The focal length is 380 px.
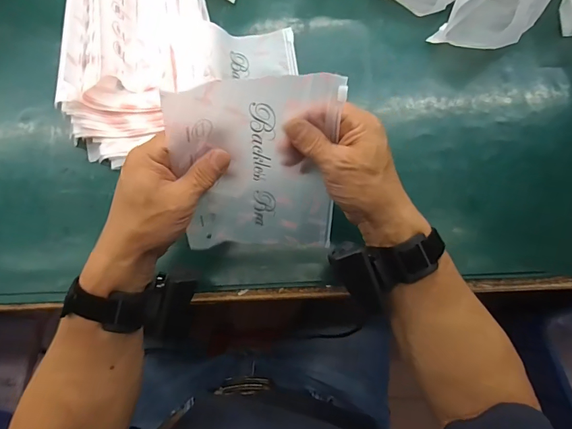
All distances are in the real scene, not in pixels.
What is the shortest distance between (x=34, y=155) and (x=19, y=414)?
0.280m

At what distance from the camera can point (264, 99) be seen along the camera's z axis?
0.319 metres

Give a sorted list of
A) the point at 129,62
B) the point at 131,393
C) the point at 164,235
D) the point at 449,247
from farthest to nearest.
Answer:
1. the point at 129,62
2. the point at 449,247
3. the point at 131,393
4. the point at 164,235

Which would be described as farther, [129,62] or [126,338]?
[129,62]

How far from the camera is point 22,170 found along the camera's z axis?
44.6 cm

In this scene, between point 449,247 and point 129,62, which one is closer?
point 449,247

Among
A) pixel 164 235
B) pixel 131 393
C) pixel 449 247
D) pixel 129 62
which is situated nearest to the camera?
pixel 164 235

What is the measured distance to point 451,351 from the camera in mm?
333

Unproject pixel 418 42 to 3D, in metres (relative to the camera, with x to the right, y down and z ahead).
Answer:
(0.166, -0.216, 0.480)

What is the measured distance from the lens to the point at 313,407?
457mm

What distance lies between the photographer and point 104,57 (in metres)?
0.426

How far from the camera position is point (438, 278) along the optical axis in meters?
0.327

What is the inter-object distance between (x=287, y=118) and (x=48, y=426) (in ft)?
1.052

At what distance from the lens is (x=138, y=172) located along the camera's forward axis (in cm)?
30.7

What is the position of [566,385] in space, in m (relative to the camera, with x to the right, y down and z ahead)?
(0.632, 0.385, 0.863)

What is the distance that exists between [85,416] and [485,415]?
33.5 centimetres

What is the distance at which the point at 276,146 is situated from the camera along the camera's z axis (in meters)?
0.350

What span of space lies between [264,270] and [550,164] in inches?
14.11

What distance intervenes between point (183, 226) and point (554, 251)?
1.306ft

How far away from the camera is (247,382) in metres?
0.493

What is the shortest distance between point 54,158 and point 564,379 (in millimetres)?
1087

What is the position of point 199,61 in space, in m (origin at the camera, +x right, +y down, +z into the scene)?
(-0.099, -0.175, 0.437)

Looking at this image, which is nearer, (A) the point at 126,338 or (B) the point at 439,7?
(A) the point at 126,338
